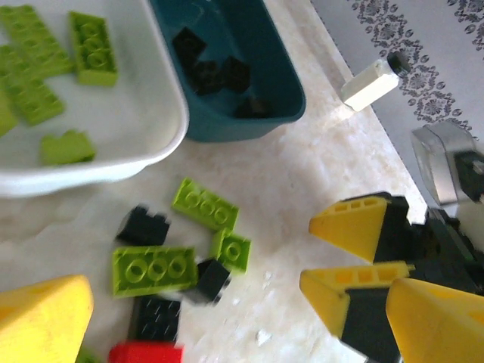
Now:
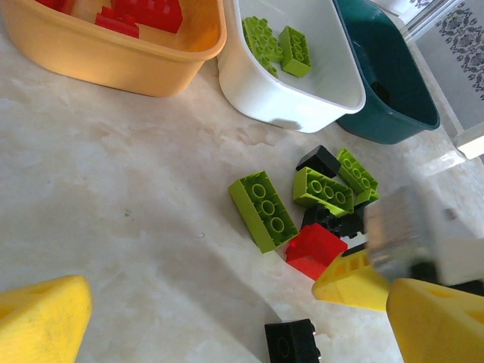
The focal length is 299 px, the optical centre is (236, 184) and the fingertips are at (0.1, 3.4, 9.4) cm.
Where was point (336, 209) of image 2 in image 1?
[172, 288]
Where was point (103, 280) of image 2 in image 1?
out of view
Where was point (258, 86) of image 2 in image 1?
out of view
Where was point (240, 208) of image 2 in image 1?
out of view
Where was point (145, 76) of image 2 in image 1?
out of view
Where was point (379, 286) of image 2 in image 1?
out of view
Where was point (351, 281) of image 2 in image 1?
out of view
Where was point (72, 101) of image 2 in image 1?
out of view
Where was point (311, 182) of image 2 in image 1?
[128, 268]
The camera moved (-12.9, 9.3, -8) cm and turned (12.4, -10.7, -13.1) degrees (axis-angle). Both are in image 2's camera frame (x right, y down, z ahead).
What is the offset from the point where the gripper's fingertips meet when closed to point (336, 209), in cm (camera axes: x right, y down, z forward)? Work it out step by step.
In image 1: (172, 288)
Lens distortion: small
Without the rotation = (172, 288) rotated by (-12.4, 10.7, 13.1) degrees = (194, 350)
Disparity in x = 194 - 336 = -142 px
Pixels from centre = 194 - 236 = -42 px
Depth = (focal length * move right - pixels from centre * move ahead) / disparity = (299 * (-12.9) - (-42) * (-8)) / (-142) = (-3857.1 - 336) / (-142) = -4193.1 / (-142) = 29.5 cm
Right of the camera ≈ 10.0 cm
Down from the camera ≈ 2.6 cm
Offset = (right, down, depth) - fingertips = (10.0, 2.6, 29.5) - (0.1, 3.4, 9.4) = (9.9, -0.8, 20.1) cm
Between the fingers? no
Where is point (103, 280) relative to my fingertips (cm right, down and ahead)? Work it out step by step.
In image 1: out of view, so can't triangulate
Depth by eye ≈ 18.5 cm
Right of the camera ≈ -8.3 cm
Down from the camera ≈ 6.1 cm
Offset = (right, down, depth) - fingertips = (-8.3, 6.1, 18.5) - (0.1, 3.4, 9.4) = (-8.4, 2.7, 9.1) cm
Between the fingers? no
